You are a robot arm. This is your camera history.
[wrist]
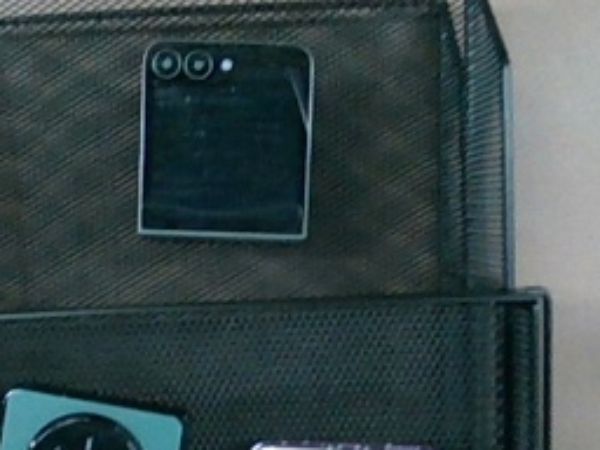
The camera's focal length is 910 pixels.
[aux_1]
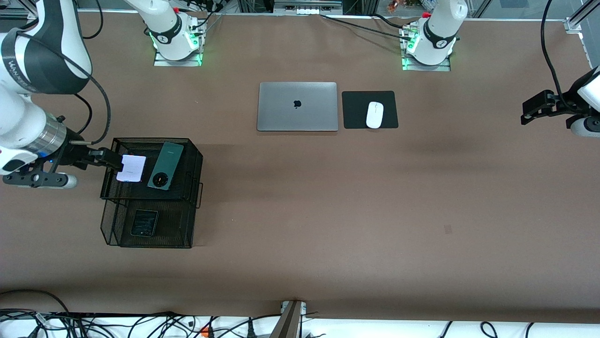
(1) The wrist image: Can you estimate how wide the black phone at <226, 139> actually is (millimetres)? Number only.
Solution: 69
